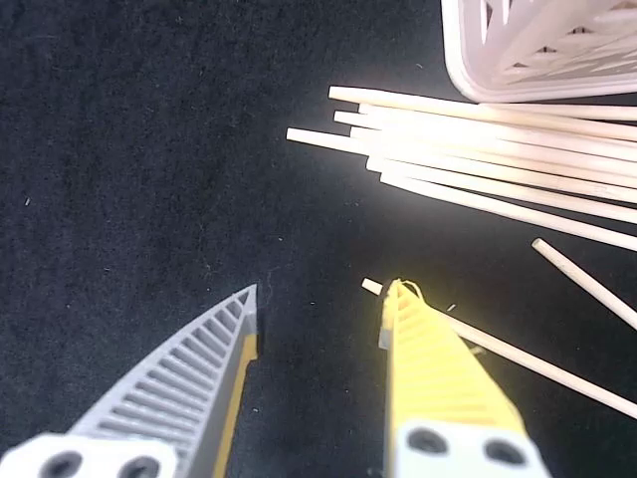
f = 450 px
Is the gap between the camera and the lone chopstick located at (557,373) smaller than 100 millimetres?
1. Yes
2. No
2
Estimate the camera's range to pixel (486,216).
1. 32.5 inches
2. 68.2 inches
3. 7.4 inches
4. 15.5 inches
3
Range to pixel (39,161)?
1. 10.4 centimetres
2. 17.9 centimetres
2
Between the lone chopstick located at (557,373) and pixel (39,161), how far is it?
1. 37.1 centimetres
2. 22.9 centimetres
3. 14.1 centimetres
2
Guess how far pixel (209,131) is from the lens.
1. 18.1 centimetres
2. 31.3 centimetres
1
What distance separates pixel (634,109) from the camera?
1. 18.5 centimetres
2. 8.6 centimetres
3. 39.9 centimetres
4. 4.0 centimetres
1
